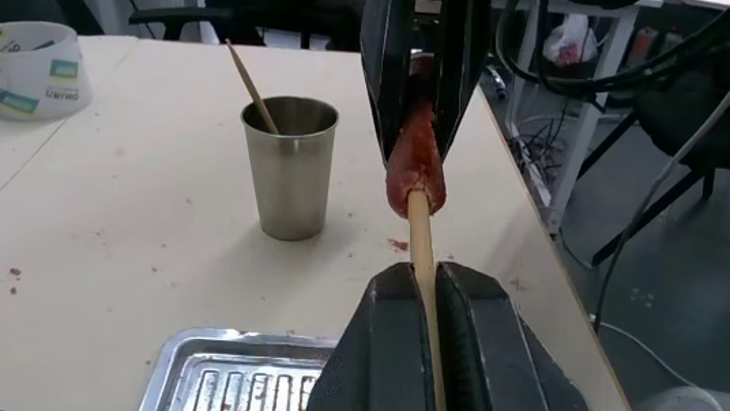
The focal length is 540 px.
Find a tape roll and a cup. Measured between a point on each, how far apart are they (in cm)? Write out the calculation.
Tape roll: at (21, 70), depth ≈ 49.2 cm
Cup: at (290, 166), depth ≈ 34.6 cm
Gap across the image ≈ 29.7 cm
Depth gap = 49.2 - 34.6 = 14.6 cm
Total distance = sqrt(gap across the image^2 + depth gap^2) = sqrt(29.7^2 + 14.6^2) = 33.1 cm
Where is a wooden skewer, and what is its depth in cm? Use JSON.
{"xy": [422, 252], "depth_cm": 10.3}
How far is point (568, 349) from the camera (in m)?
0.324
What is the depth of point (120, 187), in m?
0.416
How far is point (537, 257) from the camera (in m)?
0.391
